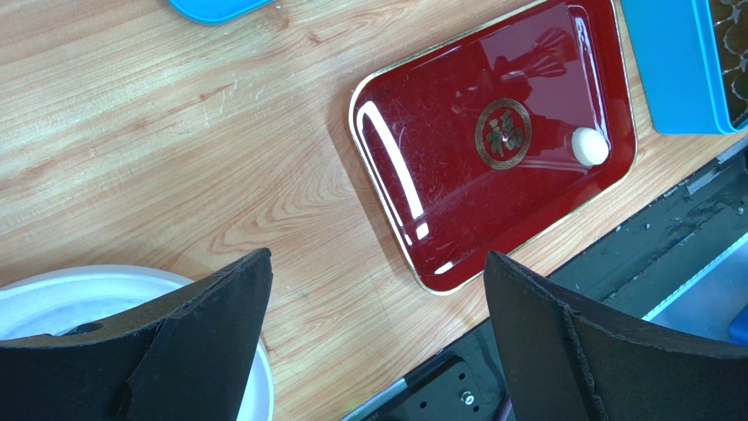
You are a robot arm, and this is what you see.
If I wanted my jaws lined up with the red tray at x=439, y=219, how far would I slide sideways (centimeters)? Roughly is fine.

5 cm right

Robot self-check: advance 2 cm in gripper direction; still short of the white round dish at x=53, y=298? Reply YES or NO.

NO

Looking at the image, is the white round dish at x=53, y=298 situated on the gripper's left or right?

Left

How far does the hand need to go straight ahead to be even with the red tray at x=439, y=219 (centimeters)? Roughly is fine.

10 cm

